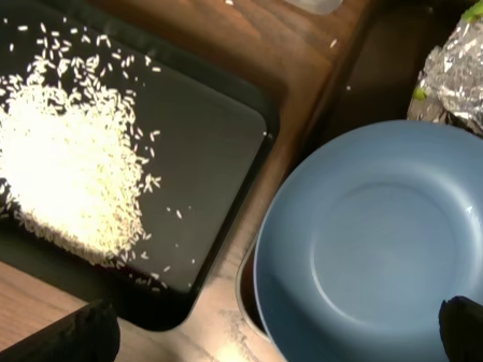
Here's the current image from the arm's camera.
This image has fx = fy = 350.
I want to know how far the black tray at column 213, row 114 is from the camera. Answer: Approx. 27.3cm
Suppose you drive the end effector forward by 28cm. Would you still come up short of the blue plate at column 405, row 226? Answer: No
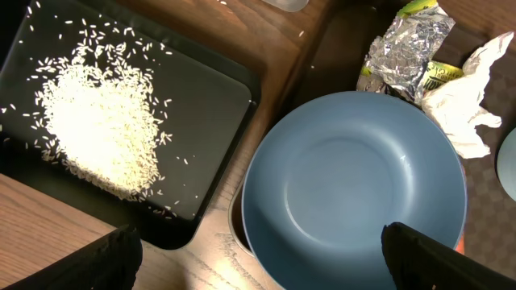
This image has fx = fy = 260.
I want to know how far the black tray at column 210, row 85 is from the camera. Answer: Approx. 27.1cm
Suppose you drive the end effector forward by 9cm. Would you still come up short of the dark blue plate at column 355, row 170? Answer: Yes
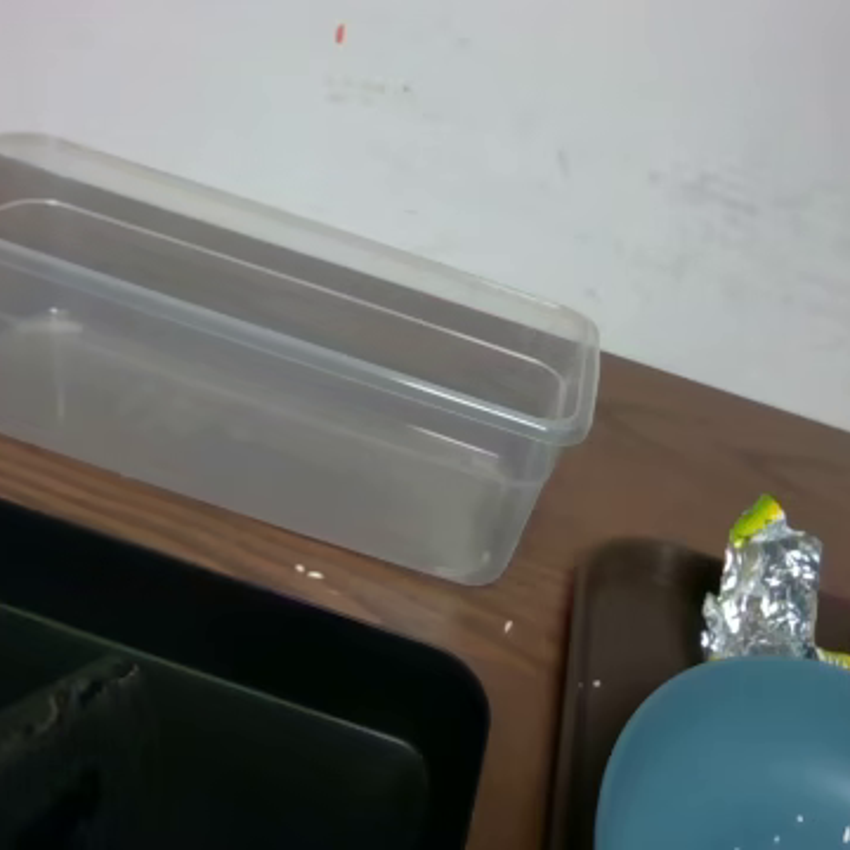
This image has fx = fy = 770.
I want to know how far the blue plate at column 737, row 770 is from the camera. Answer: Approx. 28.4cm
